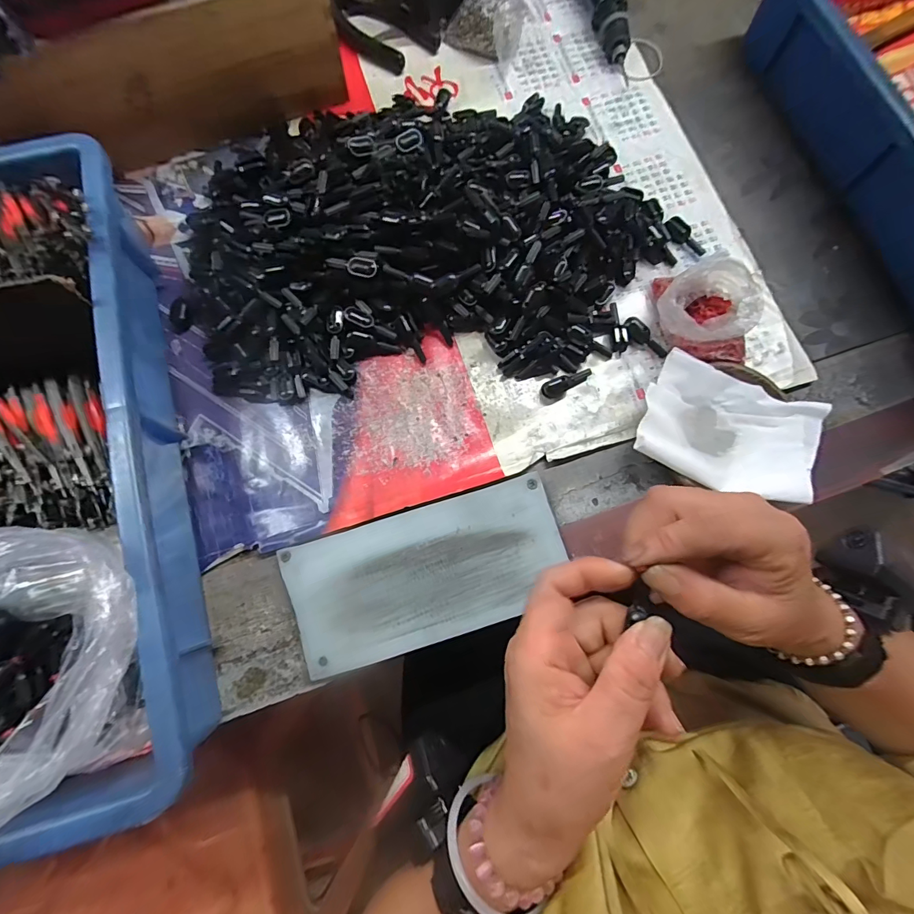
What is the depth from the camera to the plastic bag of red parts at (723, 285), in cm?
34.5
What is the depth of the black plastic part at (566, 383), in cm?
34.5
